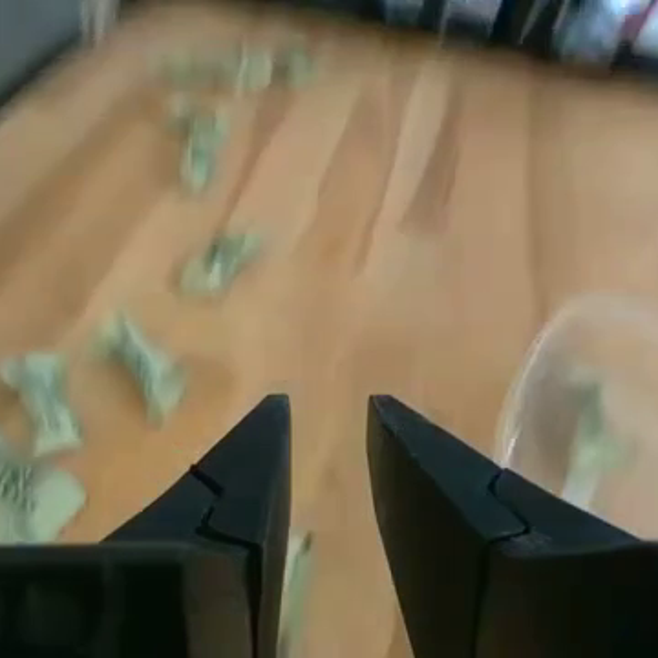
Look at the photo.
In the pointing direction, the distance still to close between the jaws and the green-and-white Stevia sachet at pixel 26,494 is 0.099 metres.
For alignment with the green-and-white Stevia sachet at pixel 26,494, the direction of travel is left.
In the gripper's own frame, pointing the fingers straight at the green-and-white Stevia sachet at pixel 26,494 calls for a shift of 0.112 metres to the left and 0.087 metres down.
